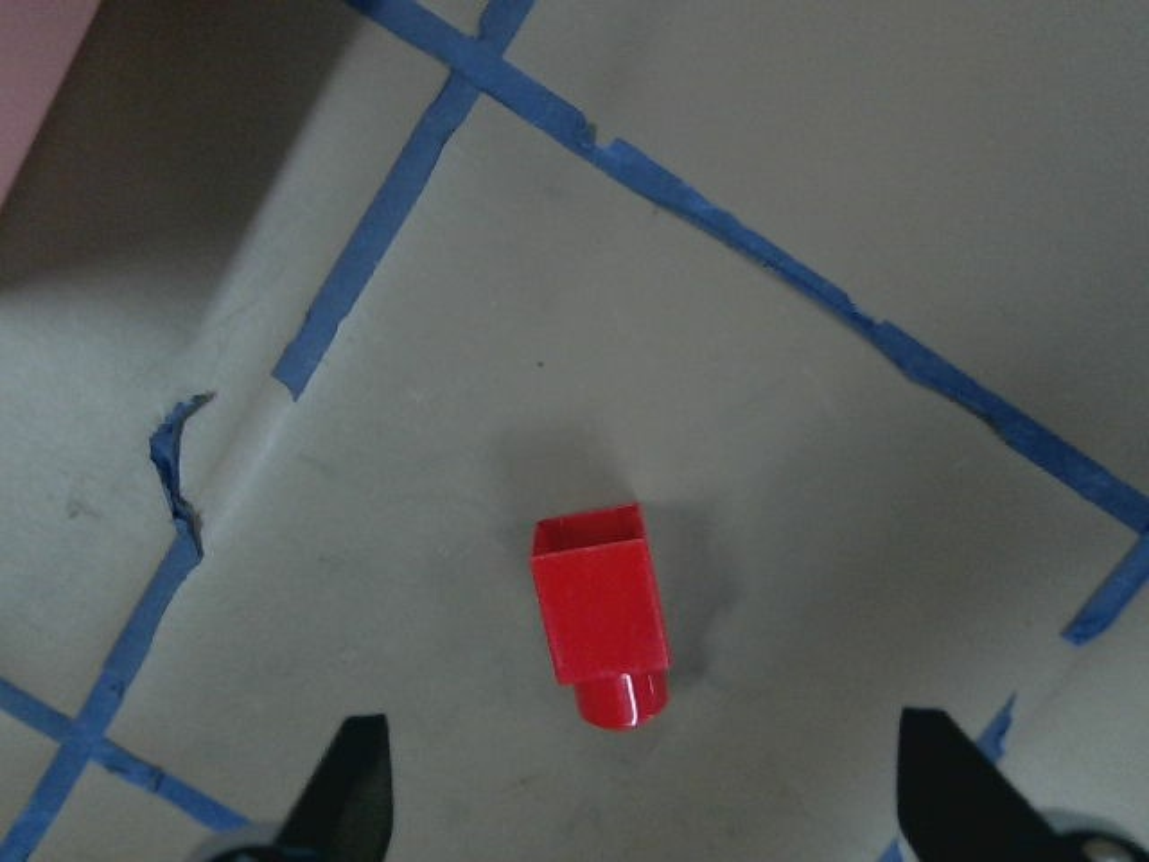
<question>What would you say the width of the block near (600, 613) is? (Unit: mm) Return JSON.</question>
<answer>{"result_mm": 30}</answer>
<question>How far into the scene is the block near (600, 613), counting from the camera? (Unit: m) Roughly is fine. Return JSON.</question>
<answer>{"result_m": 0.22}</answer>
